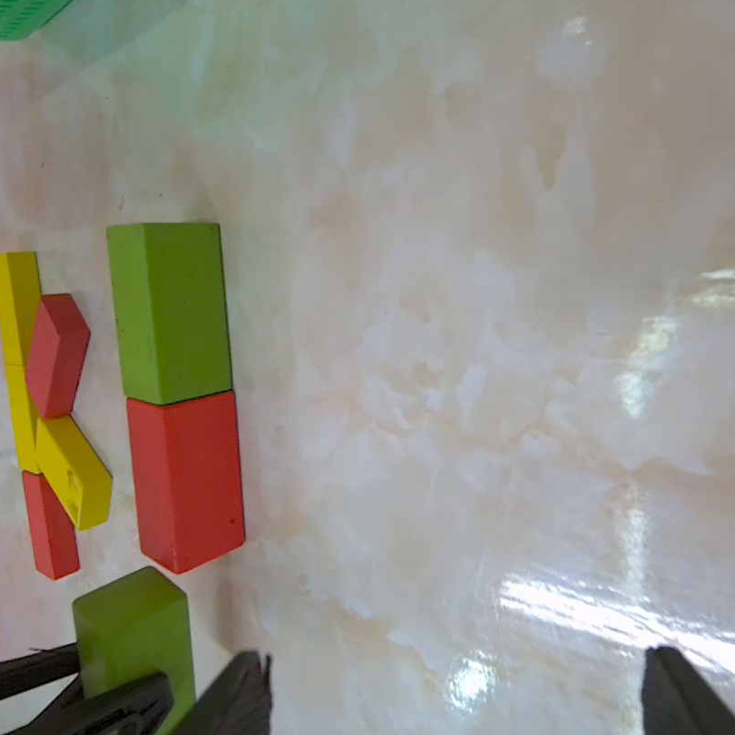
(1) Give me the depth of the green block located at (x=169, y=280).
Solution: 21.8 centimeters
(2) Need the end red block located at (x=181, y=436)'s length.
Solution: 5.9 centimeters
(3) Please give distance of the red oblong block located at (x=54, y=534) from the end red block located at (x=181, y=436).
Solution: 20.6 centimeters
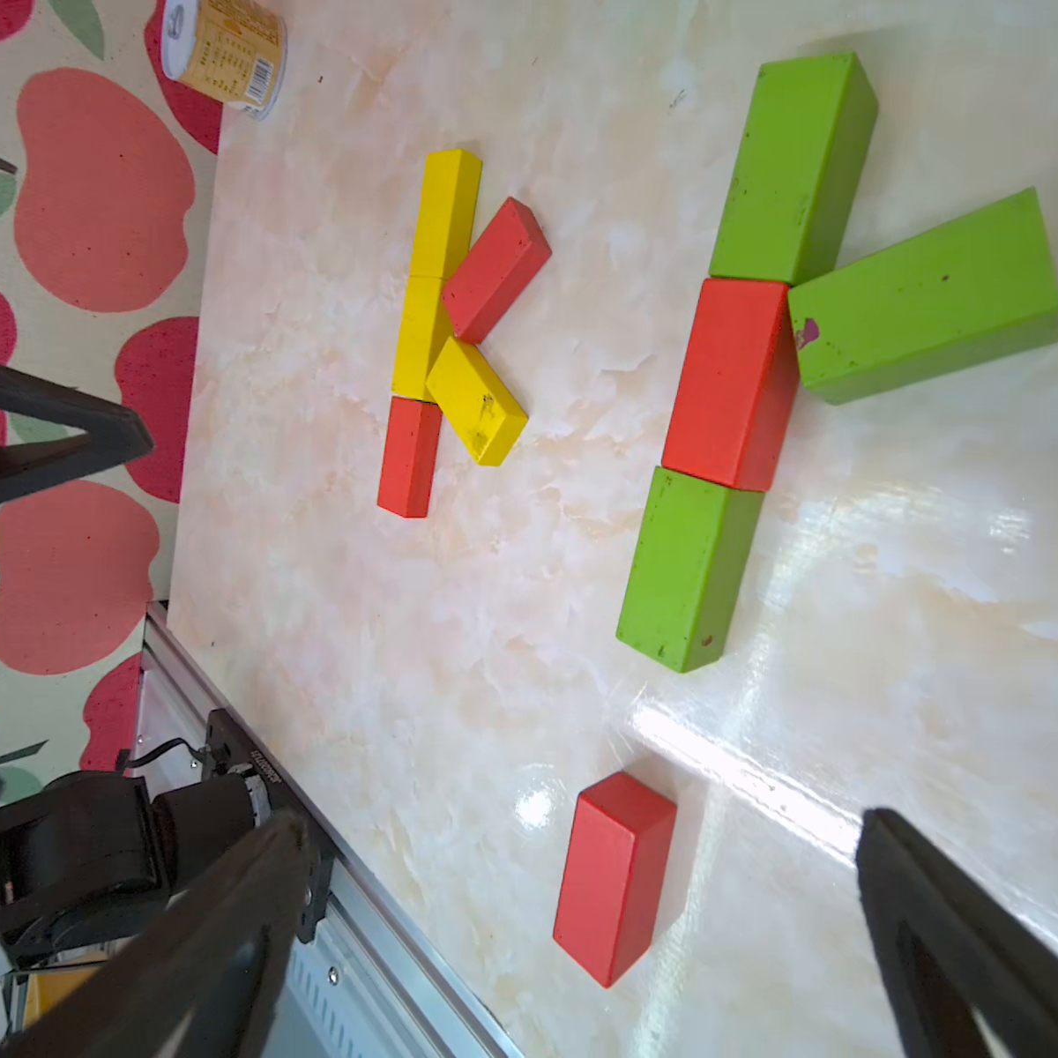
(4) Give me the depth of the red building block located at (x=509, y=255).
Solution: 28.3 centimeters
(5) Need the angled green block located at (x=703, y=519)'s length.
Solution: 6.1 centimeters
(6) Please give distance of the red building block located at (x=509, y=255) from the angled green block located at (x=703, y=519).
Solution: 16.3 centimeters
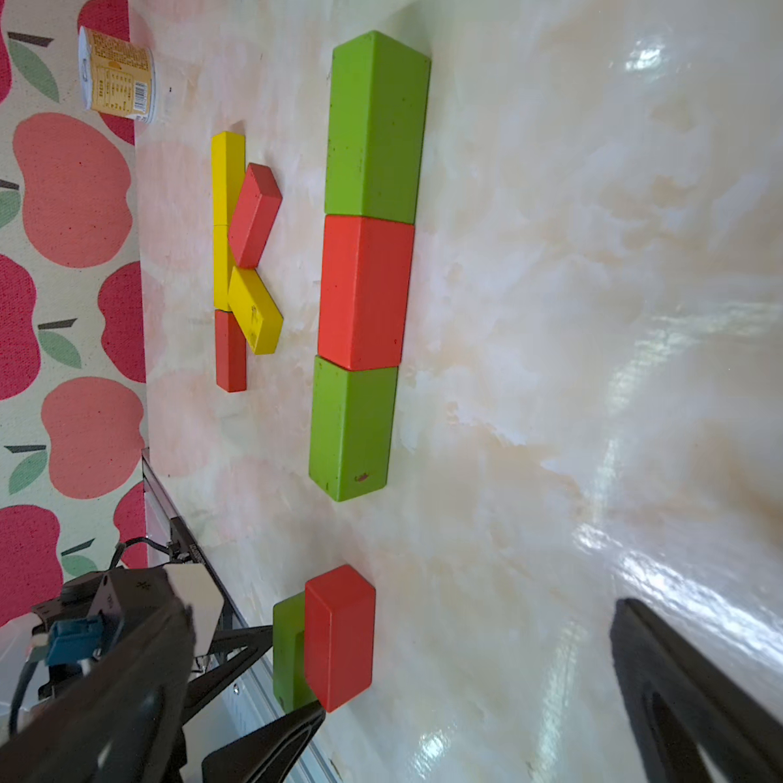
(7) Give me the depth of the red building block located at (x=261, y=194).
Solution: 27.5 centimeters
(8) Please give distance of the red building block located at (x=261, y=194) from the green block located at (x=378, y=83).
Solution: 13.4 centimeters
